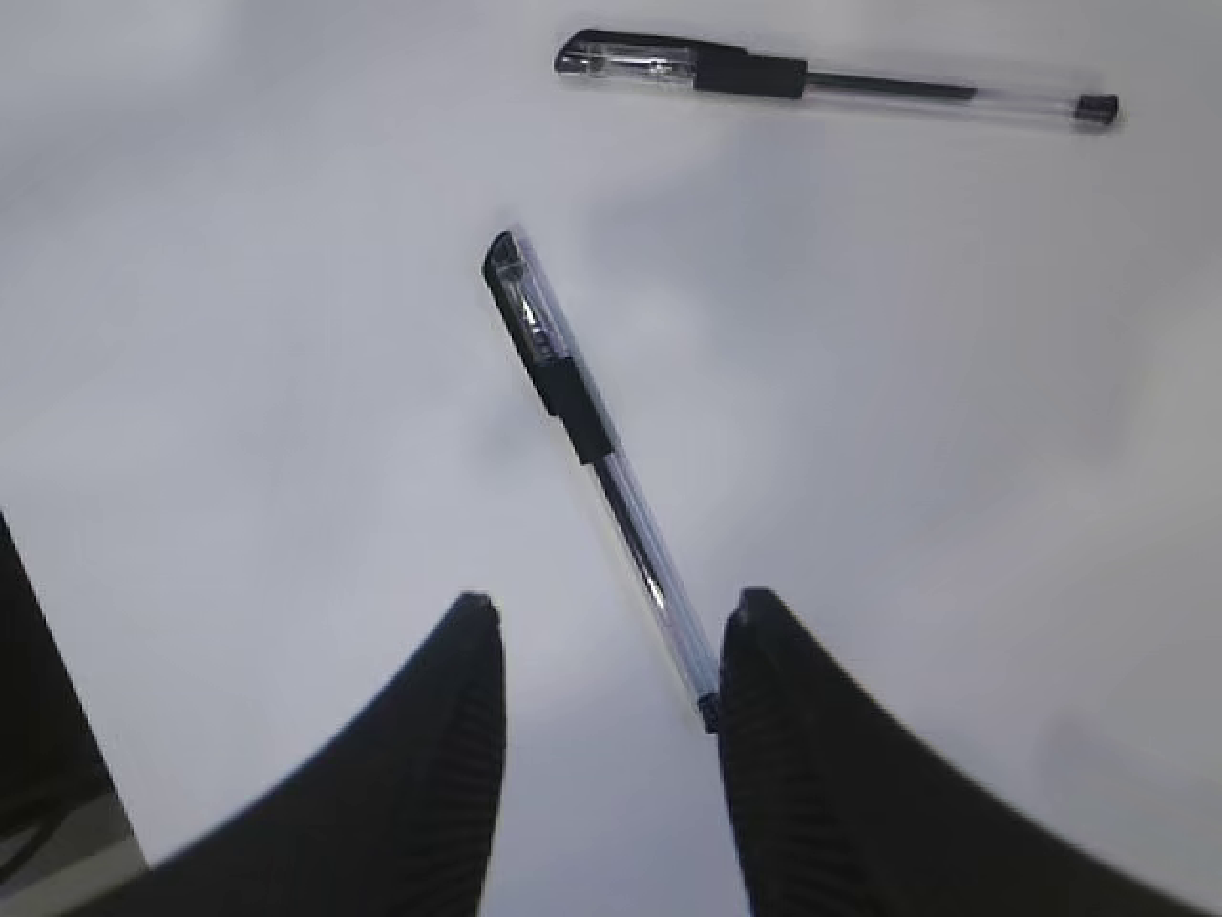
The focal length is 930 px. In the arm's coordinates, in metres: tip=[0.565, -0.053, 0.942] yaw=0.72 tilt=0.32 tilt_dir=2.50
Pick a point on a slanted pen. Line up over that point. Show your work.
Slanted pen: at (596, 449)
Spot straight below the gripper: (633, 454)
Gap right in the image ≈ -0.010 m
Gap up in the image ≈ 0.002 m
Image right, in the arm's axes = (cos(yaw), sin(yaw)) = (cos(0.72), sin(0.72)) = (0.752, 0.659)
Image up, in the arm's axes = (-sin(yaw), cos(yaw)) = (-0.659, 0.752)
Move = gap right × image right + gap up × image up = -0.010 × (0.752, 0.659) + 0.002 × (-0.659, 0.752) = (-0.009, -0.005) m
Goal = tip + move = (0.565, -0.053) + (-0.009, -0.005) = (0.556, -0.058) m
Length of the move = √((-0.009)² + (-0.005)²) = 0.010 m
Lined up already (within 0.02 m)? 0.010 < 0.02, so yes
